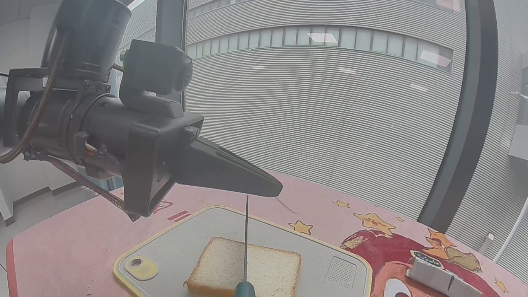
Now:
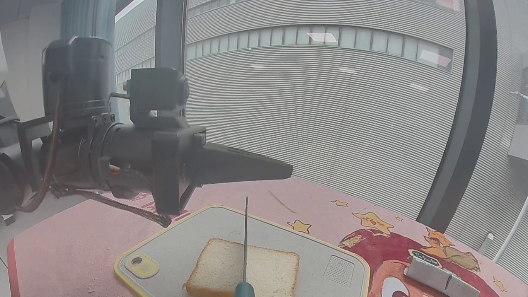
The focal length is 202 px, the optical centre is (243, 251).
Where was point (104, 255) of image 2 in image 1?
[103, 256]
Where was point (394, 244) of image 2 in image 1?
[396, 245]
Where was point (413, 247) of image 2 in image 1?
[415, 248]
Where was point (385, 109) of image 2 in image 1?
[386, 109]
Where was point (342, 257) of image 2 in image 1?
[344, 258]
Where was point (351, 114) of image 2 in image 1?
[351, 114]
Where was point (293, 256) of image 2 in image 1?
[295, 256]
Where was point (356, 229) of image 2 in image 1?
[358, 230]
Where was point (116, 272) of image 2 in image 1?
[115, 273]
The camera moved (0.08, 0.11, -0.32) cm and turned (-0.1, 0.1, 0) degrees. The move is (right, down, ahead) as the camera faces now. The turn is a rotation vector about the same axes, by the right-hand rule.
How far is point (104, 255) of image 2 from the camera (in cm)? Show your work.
Match in image 1: (103, 256)
Lens distortion: too large to triangulate
Depth by eye: about 22.5 cm
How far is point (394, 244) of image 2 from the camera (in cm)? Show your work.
Match in image 1: (396, 245)
Lens distortion: too large to triangulate
Depth by eye: about 28.7 cm
